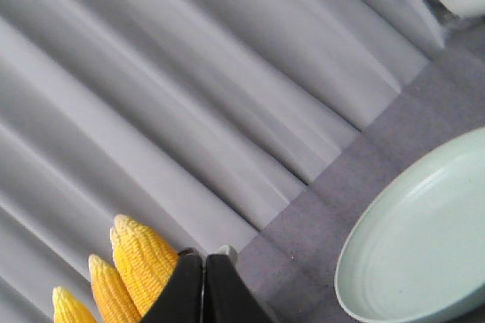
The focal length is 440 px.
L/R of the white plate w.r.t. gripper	Right
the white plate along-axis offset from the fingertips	8.1 inches
